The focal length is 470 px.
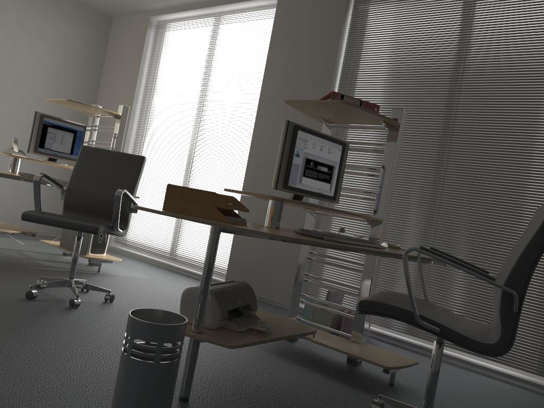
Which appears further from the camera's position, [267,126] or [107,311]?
[267,126]

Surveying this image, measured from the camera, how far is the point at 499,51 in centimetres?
344

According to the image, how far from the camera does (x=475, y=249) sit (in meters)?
3.36

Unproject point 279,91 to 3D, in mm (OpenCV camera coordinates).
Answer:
(69, -1079, 4505)

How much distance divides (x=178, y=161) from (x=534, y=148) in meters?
3.68

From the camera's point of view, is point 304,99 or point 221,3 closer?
point 304,99

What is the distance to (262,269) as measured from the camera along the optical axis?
436 cm

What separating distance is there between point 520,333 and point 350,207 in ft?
5.07

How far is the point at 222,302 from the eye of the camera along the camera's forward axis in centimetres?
201

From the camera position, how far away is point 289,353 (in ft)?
9.25

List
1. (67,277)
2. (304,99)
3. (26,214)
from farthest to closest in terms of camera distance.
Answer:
(304,99) > (67,277) > (26,214)

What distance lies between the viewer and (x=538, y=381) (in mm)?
3042

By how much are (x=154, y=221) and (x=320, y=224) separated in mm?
2194

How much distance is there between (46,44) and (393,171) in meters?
4.80

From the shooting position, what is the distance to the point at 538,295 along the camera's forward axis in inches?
122

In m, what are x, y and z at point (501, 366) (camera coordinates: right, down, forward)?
(1.58, 1.12, 3.24)

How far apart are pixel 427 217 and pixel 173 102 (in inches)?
135

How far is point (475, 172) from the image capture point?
3439 mm

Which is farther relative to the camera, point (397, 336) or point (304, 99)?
point (304, 99)

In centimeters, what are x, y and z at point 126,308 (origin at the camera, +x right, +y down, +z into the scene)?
(-97, 70, 315)

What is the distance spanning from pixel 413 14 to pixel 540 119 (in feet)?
4.45

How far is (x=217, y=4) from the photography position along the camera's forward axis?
5.17 meters

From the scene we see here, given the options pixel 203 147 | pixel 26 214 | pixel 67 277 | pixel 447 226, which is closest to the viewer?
pixel 26 214
